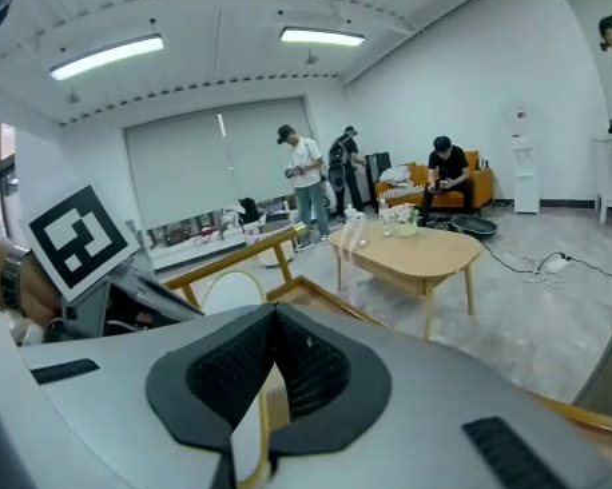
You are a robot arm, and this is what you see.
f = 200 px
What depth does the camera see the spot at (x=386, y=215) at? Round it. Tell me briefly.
The distance between the lens and the spot at (x=386, y=215) is 122 cm.
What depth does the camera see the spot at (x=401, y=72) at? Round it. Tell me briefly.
The distance between the lens and the spot at (x=401, y=72) is 240 cm.
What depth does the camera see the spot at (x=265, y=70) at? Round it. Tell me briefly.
The distance between the lens and the spot at (x=265, y=70) is 248 cm.
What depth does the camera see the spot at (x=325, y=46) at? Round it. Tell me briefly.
The distance between the lens and the spot at (x=325, y=46) is 216 cm.
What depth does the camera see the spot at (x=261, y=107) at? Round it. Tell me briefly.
The distance between the lens and the spot at (x=261, y=107) is 305 cm.
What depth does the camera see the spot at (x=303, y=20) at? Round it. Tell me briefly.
The distance between the lens and the spot at (x=303, y=20) is 153 cm.
